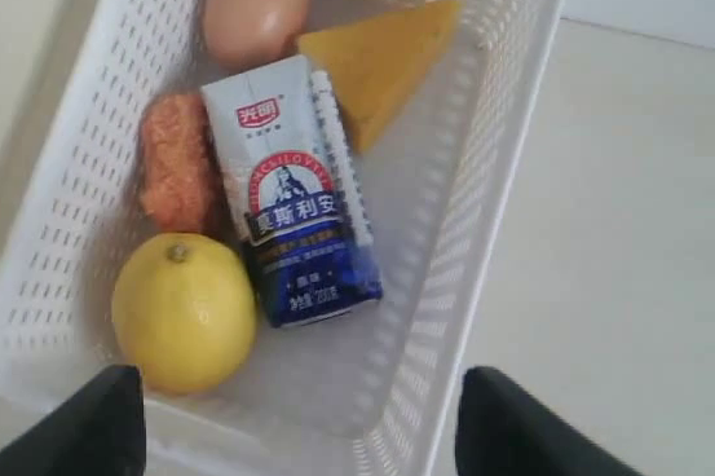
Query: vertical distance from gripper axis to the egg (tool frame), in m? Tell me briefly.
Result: Should be 0.069 m up.
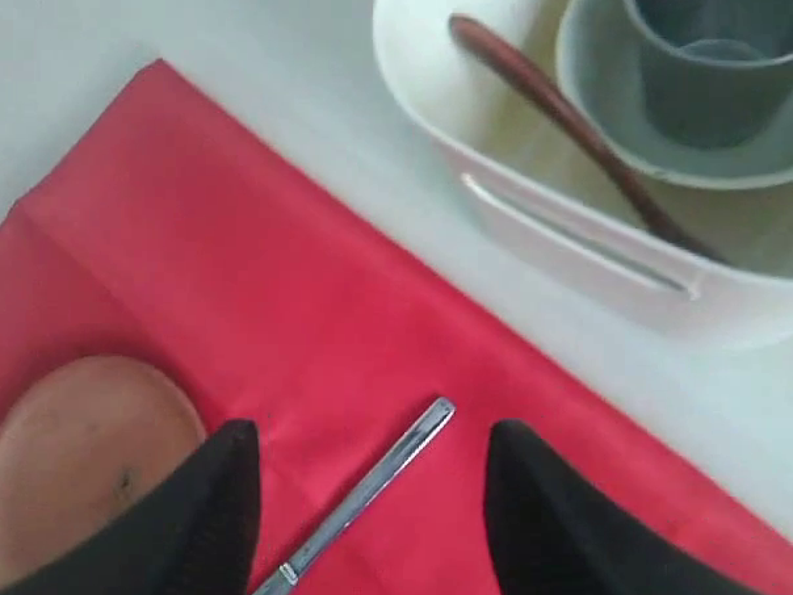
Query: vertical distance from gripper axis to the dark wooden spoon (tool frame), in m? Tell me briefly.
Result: Should be 0.064 m up.
